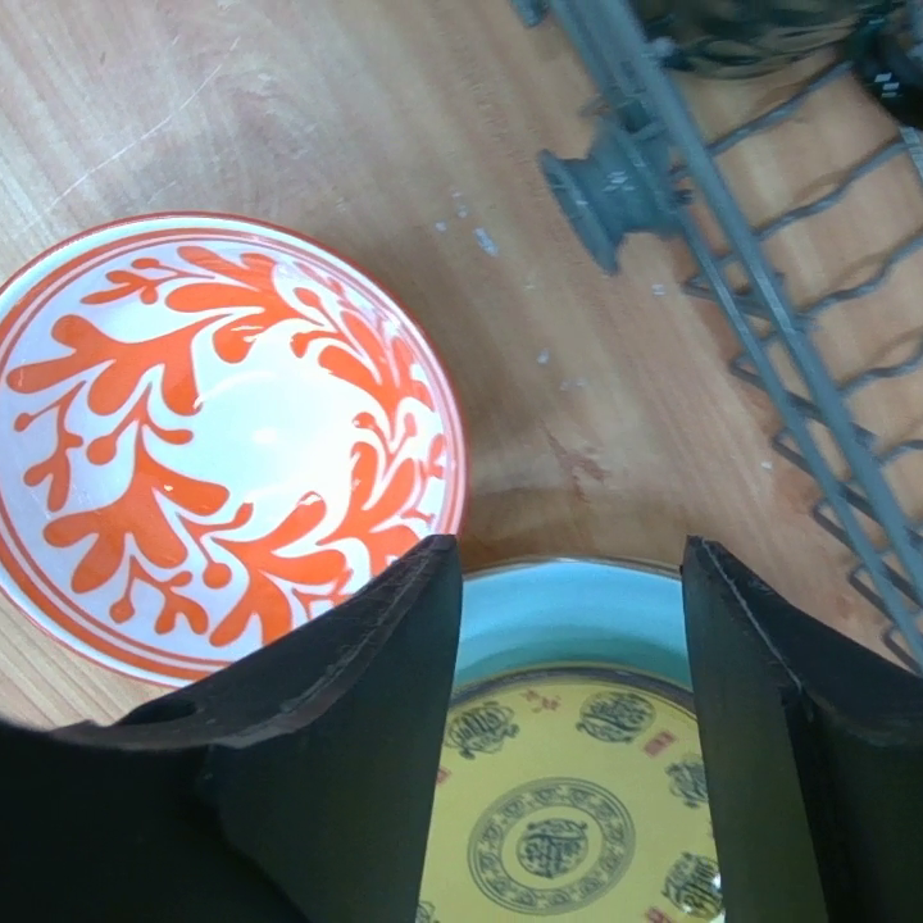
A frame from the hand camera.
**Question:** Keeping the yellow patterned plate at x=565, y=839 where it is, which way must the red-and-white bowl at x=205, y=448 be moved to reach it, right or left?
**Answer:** right

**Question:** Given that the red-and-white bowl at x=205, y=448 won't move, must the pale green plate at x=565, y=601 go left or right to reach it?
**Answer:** left

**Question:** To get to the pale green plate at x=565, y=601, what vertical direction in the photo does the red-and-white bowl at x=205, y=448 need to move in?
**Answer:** down

